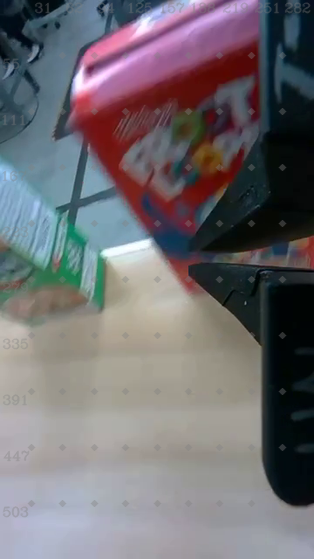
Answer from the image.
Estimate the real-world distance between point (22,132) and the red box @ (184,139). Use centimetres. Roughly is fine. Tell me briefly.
Straight line: 263 centimeters.

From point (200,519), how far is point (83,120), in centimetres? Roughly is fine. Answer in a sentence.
My estimate is 16 centimeters.

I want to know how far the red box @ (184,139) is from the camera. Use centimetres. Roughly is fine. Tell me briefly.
Around 8 centimeters.

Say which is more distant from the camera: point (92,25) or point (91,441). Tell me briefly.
Point (92,25), by depth.

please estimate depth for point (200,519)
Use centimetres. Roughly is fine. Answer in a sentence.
That's 12 centimeters.

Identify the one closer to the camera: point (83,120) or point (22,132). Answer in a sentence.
The closer one is point (83,120).

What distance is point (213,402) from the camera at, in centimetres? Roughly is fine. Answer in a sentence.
Its depth is about 14 centimeters.

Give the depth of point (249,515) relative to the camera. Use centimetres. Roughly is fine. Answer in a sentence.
It's 11 centimeters away.

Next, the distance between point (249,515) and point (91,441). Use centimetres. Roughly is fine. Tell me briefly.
8 centimeters

